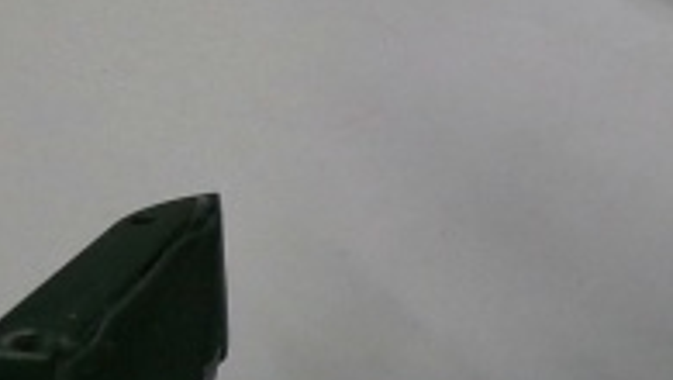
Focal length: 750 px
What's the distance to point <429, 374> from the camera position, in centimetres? Approx. 13 centimetres
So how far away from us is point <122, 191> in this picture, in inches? Approx. 7 inches
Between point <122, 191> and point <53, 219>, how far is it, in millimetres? Approx. 15 millimetres
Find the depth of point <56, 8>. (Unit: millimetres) Approx. 219 millimetres
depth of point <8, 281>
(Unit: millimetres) Approx. 164 millimetres
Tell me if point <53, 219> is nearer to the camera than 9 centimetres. No
